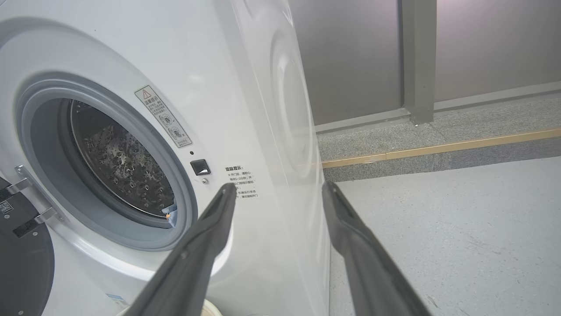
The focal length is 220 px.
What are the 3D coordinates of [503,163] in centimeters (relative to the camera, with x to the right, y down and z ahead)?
(87.5, 2.9, 80.2)

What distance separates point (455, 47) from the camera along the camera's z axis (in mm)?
886

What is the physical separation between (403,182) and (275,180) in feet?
2.585

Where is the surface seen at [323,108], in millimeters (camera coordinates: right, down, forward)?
(231, -247, 1116)

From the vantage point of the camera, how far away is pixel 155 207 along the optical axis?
1.639 ft

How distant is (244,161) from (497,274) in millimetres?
674

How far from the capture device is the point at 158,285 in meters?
0.058

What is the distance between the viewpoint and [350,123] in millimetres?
1121

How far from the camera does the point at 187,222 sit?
0.358 metres

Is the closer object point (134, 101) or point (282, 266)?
point (134, 101)

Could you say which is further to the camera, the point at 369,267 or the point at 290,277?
the point at 290,277

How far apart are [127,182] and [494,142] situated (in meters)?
1.217

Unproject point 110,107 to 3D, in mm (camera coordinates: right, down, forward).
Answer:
(-219, -64, 275)

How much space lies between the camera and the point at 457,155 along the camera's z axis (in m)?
0.831

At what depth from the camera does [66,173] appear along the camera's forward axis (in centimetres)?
42.6

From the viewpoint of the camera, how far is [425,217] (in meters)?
0.695

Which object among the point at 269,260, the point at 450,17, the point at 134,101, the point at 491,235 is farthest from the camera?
the point at 450,17

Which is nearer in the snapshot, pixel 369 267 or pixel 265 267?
pixel 369 267

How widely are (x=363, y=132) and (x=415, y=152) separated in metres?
0.264

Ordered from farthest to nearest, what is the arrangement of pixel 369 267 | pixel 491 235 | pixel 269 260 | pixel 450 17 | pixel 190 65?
pixel 450 17 → pixel 491 235 → pixel 269 260 → pixel 190 65 → pixel 369 267

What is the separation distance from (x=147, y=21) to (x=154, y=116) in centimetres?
11.1

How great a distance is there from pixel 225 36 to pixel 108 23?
0.406ft

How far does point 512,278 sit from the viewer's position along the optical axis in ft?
1.543
